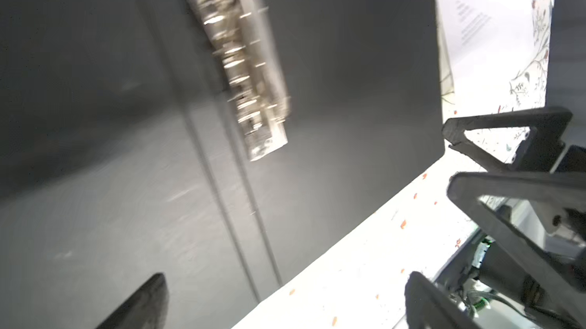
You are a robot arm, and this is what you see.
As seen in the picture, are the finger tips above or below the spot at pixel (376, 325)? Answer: Above
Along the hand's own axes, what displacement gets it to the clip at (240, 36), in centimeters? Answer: 2.5 cm to the left, 6.7 cm up, 10.9 cm forward
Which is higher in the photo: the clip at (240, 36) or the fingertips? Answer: The clip at (240, 36)
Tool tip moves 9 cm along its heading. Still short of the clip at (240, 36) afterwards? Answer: Yes
